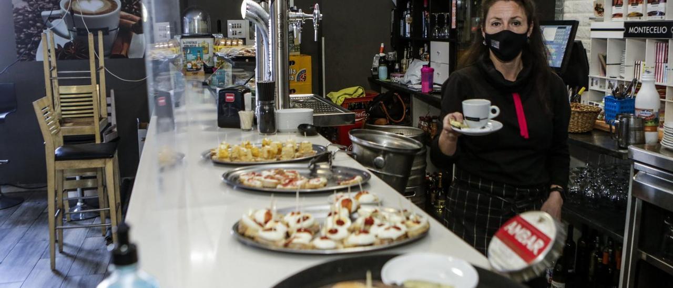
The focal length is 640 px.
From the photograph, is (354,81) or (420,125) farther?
(354,81)

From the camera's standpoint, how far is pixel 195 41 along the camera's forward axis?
5.69 metres

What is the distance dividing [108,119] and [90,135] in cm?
65

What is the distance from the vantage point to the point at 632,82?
3268mm

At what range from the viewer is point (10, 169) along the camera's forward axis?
675cm

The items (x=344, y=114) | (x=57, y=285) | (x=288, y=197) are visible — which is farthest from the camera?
(x=57, y=285)

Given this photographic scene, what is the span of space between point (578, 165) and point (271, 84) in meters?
1.98

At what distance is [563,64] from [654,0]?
569 mm

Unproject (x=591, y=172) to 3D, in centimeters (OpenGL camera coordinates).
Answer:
(135, -15, -339)

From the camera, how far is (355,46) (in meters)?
7.04

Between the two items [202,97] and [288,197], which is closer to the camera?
[288,197]

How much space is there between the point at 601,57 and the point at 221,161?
2.67m

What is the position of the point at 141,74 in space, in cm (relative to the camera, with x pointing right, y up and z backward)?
(-209, 75, -689)

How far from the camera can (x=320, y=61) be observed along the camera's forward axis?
6898 millimetres

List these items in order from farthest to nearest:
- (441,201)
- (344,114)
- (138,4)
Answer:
(138,4) → (441,201) → (344,114)

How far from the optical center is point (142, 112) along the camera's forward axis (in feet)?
22.7

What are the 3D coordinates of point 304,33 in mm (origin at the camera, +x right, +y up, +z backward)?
(-341, 1182, -6883)

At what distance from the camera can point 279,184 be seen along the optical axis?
196 cm

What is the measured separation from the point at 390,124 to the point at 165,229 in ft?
16.7

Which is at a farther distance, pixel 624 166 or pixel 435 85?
pixel 435 85

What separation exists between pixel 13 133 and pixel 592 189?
19.0ft

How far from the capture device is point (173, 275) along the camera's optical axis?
1169 millimetres

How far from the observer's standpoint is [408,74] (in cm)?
590
